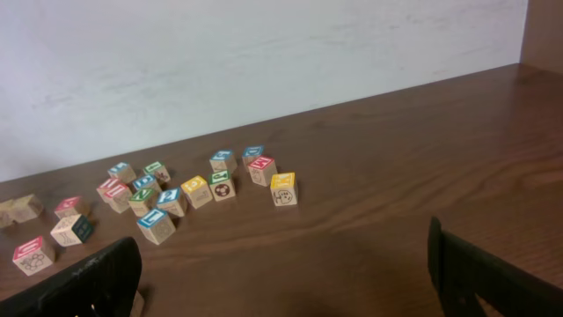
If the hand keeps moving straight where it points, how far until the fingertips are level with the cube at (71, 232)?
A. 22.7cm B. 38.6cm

A

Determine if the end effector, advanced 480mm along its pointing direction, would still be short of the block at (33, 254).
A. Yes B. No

B

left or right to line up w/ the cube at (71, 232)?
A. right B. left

B

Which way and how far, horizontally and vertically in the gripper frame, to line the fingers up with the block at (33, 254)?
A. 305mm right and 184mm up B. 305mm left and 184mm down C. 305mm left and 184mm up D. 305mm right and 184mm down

B

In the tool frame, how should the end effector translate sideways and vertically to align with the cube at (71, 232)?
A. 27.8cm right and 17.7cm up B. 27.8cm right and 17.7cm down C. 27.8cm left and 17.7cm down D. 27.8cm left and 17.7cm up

C

